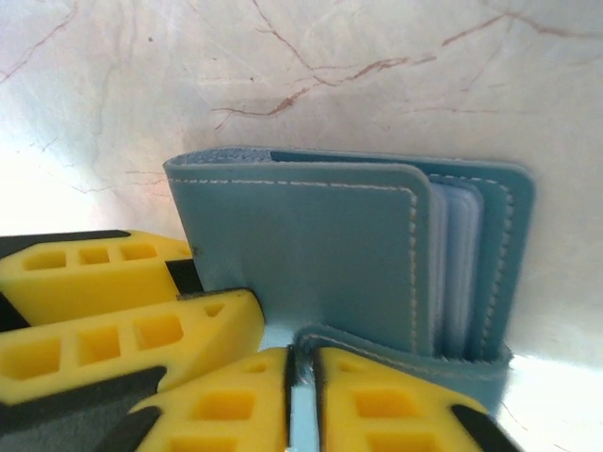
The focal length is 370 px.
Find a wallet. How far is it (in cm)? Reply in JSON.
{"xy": [383, 258], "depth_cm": 7.5}
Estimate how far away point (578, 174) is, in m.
0.064
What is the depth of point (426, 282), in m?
0.073
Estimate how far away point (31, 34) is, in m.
0.122
